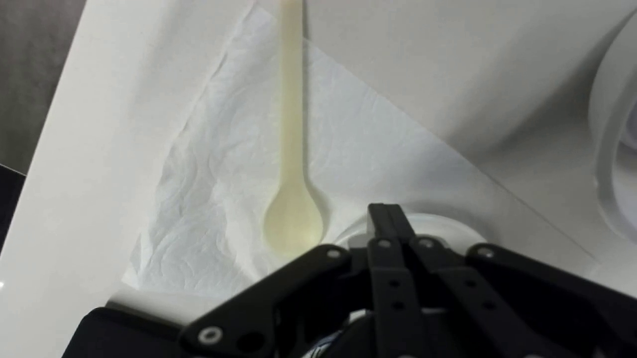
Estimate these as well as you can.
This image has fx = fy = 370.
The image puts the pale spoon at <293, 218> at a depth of 22.0cm.
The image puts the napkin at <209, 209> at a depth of 21.5cm.
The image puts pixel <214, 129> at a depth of 18.8cm.
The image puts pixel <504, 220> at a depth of 23.0cm.
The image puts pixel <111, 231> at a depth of 22.9cm.
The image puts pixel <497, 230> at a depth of 23.5cm.
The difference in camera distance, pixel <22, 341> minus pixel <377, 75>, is 12.0cm.
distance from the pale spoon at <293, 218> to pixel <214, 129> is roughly 7.0cm
